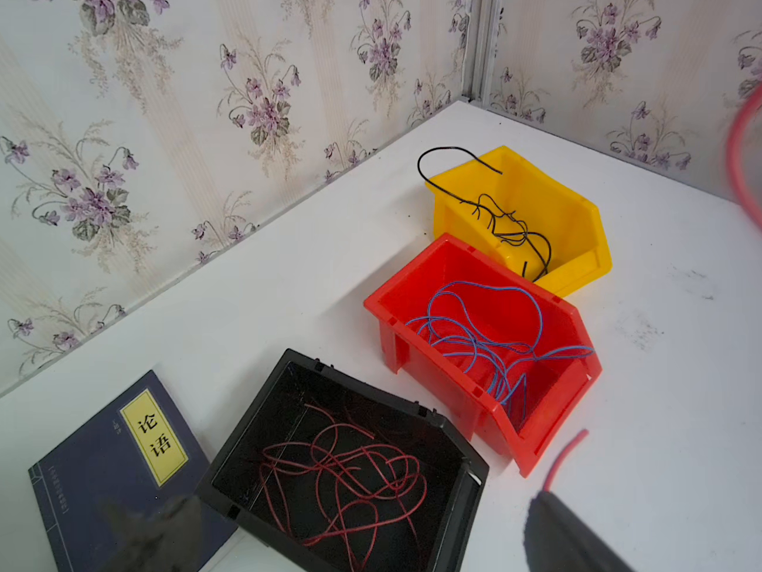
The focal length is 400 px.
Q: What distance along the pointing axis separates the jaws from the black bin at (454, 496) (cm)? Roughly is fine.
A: 13 cm.
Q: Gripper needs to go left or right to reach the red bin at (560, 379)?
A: Right.
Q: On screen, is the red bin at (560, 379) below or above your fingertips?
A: Above.
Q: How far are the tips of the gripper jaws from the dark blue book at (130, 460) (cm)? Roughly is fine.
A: 35 cm.
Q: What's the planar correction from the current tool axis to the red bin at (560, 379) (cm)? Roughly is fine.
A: 17 cm right, then 13 cm down.
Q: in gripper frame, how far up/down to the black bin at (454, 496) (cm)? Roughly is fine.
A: 16 cm down.
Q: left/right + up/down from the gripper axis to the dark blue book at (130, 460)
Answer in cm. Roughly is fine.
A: 21 cm left, then 20 cm down.
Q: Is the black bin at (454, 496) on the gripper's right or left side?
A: Right.
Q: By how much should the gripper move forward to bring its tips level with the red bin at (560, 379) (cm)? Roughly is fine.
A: 20 cm.
